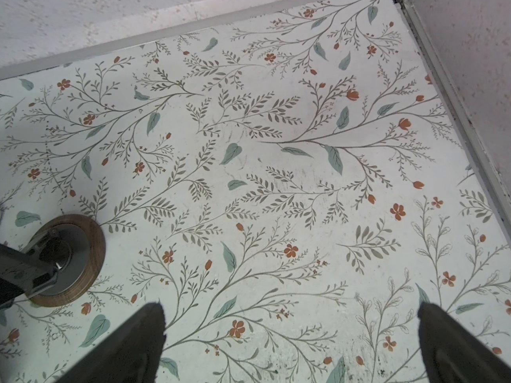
Say left or right: where is the gripper relative to the brown round stand @ (86, 264) in the picture?
Answer: right
Would advancing the gripper 8 cm along its pointing direction carry the fingertips beyond the point level with the brown round stand @ (86, 264)? (Y/N)
Answer: N.
